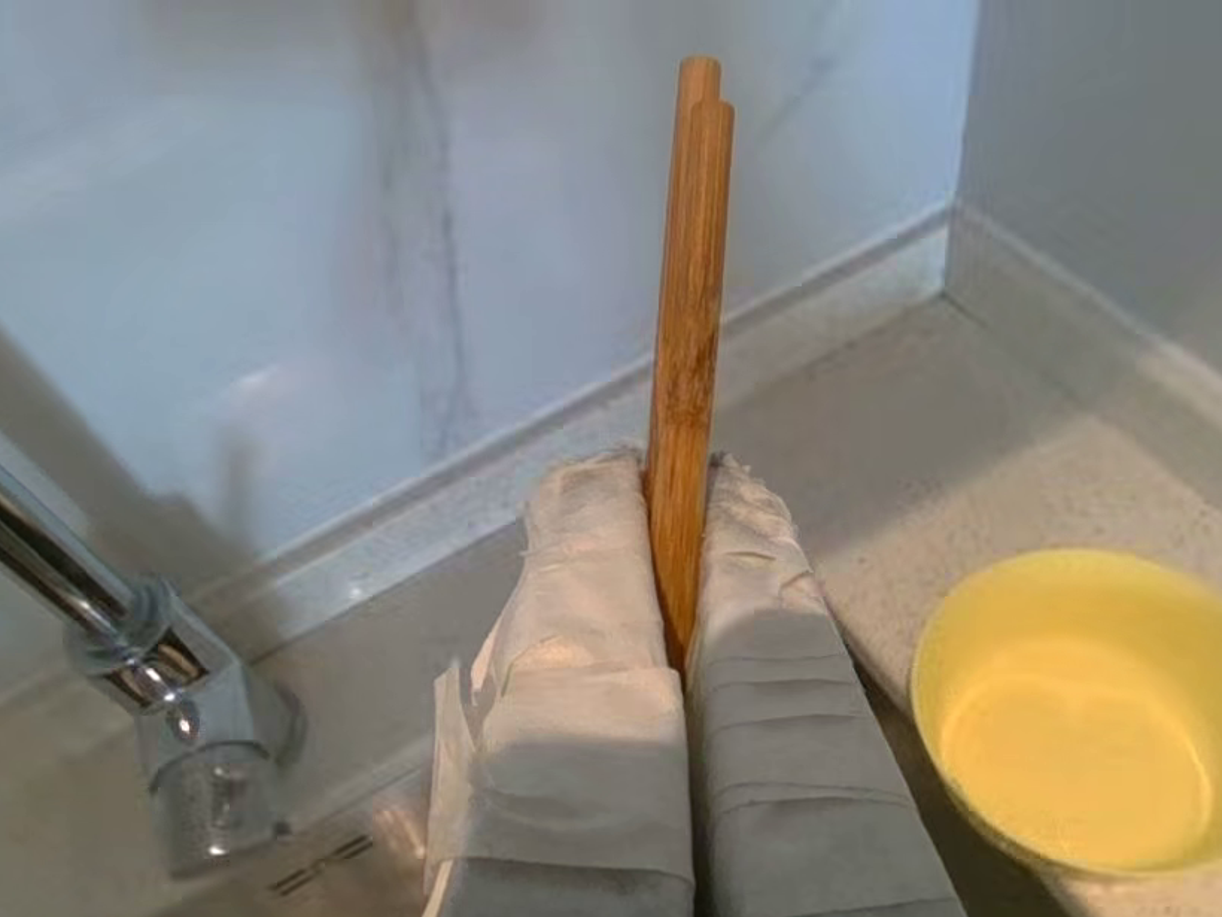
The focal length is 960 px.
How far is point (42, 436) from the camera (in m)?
0.355
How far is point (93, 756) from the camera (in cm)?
45.6
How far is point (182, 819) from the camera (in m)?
0.352
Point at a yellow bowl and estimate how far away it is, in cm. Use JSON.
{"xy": [1106, 714], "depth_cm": 35.9}
